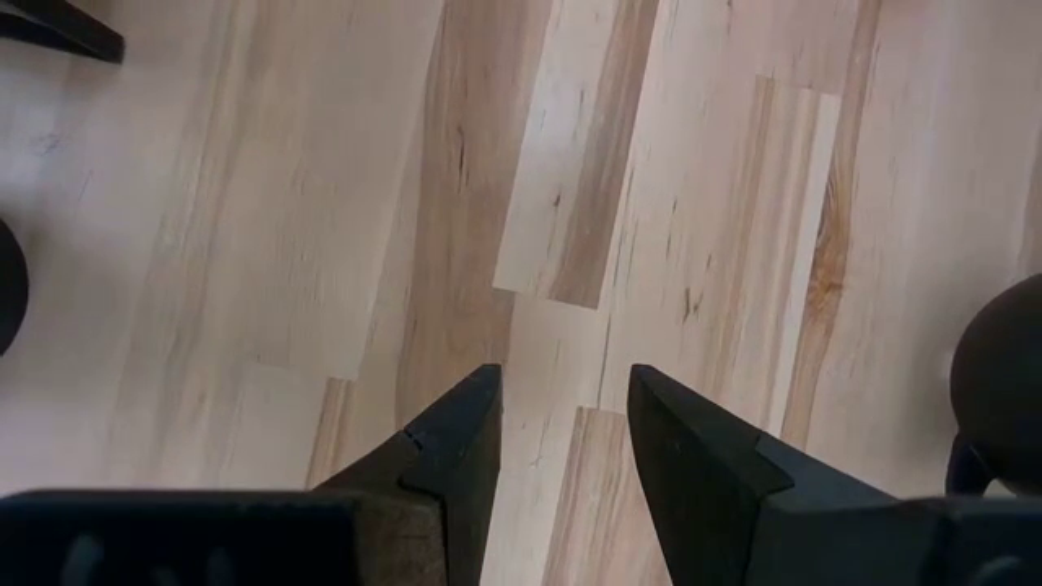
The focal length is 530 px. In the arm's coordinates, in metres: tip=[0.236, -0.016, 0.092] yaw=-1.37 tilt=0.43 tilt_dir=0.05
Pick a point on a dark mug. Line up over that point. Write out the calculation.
Dark mug: pixel (997, 365)
Where the gripper would land: (533, 364)
Error right in the picture ≈ 0.167 m
Error up in the picture ≈ 0.000 m
Picture right, in the arm's axes = (cos(yaw), sin(yaw)) = (cos(-1.37), sin(-1.37)) = (0.199, -0.980)
Picture up, in the arm's axes = (-sin(yaw), cos(yaw)) = (0.980, 0.199)
Move = error right × picture right + error up × picture up = 0.167 × (0.199, -0.980) + 0.000 × (0.980, 0.199) = (0.033, -0.164) m
Target = tip + move = (0.236, -0.016) + (0.033, -0.164) = (0.269, -0.180) m
Distance to move = √(0.033² + (-0.164)²) = 0.167 m
Lined up before the move (within 0.02 m)? 0.167 ≥ 0.02, so no
